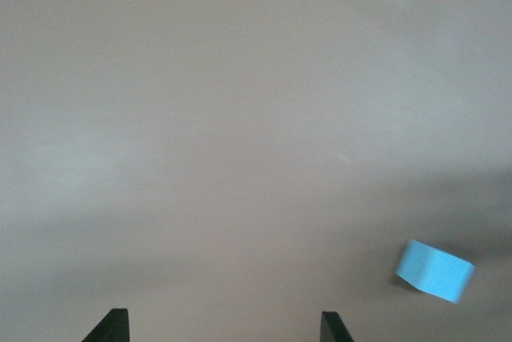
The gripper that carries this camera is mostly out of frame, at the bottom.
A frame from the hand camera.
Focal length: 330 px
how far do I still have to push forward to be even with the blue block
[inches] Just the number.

11.3

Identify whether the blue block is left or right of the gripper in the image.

right

